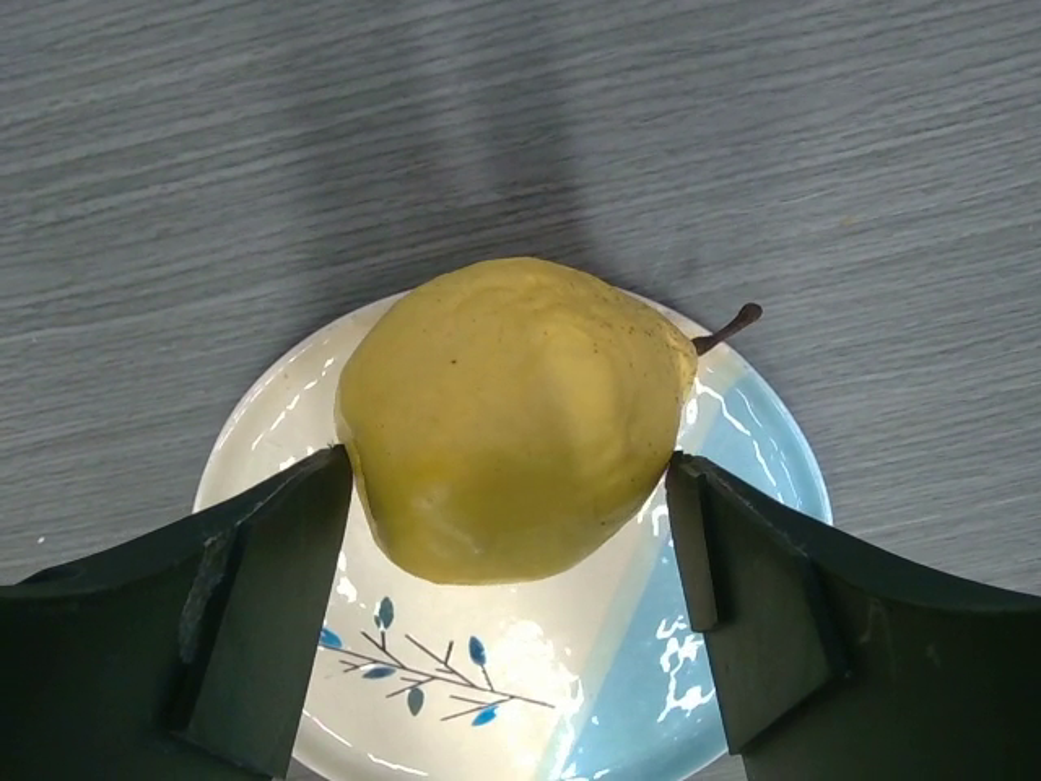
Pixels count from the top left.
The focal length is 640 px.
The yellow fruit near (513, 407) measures 7 centimeters across.
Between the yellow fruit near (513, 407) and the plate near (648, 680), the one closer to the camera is the yellow fruit.
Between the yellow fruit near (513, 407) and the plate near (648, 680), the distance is 15 centimeters.
